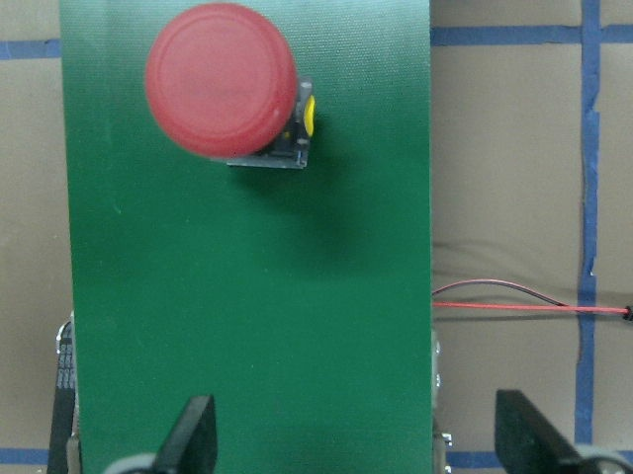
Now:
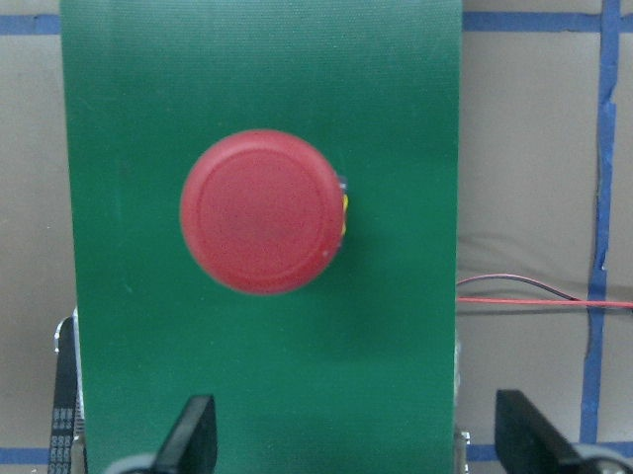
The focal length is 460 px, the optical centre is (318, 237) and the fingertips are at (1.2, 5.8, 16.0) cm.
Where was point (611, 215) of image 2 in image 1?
[598, 222]
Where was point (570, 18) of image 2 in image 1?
[550, 30]
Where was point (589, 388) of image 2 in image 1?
[583, 395]
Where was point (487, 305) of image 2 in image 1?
[475, 310]
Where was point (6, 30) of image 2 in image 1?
[20, 54]
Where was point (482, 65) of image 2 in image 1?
[465, 77]
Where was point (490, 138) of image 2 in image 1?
[475, 146]
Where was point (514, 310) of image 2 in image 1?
[503, 316]
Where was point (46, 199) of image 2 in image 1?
[55, 210]
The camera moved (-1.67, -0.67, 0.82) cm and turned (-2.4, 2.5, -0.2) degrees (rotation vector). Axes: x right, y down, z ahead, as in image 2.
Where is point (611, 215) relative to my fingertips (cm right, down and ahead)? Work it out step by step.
In image 1: (598, 222)
Lens distortion: small
With the camera's turn undone = (598, 222) rotated by (2.4, -2.5, 0.2) degrees = (572, 204)
Parallax in x = 572 − 611 = -39 px
Pixels from centre = 572 − 318 = 254 px
Depth = (focal length × move right − pixels from centre × move ahead) / parallax = (460 × (-1.67) − 254 × 0.82) / (-39) = (-768.2 − 208.28) / (-39) = -976.48 / (-39) = 25.0 cm
Right of the camera = (x − centre x) × depth / focal length = (611 − 318) × 25.0 / 460 = 15.9 cm
Down from the camera = (y − centre y) × depth / focal length = (215 − 237) × 25.0 / 460 = -1.2 cm
From the fingertips = (right, down, depth) − fingertips = (15.9, -1.2, 25.0) − (1.2, 5.8, 16.0) = (14.7, -7.0, 9.0) cm
Would closing now pinch that exact spot? no
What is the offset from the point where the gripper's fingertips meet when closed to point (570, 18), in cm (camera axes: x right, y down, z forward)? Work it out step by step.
In image 1: (550, 30)
Lens distortion: small
With the camera's turn undone = (550, 30) rotated by (2.4, -2.5, 0.2) degrees = (530, 12)
Parallax in x = 530 − 570 = -40 px
Pixels from centre = 530 − 318 = 212 px
Depth = (focal length × move right − pixels from centre × move ahead) / parallax = (460 × (-1.67) − 212 × 0.82) / (-40) = (-768.2 − 173.84) / (-40) = -942.04 / (-40) = 23.6 cm
Right of the camera = (x − centre x) × depth / focal length = (570 − 318) × 23.6 / 460 = 12.9 cm
Down from the camera = (y − centre y) × depth / focal length = (18 − 237) × 23.6 / 460 = -11.2 cm
From the fingertips = (right, down, depth) − fingertips = (12.9, -11.2, 23.6) − (1.2, 5.8, 16.0) = (11.7, -17.0, 7.6) cm
Would closing now pinch that exact spot? no
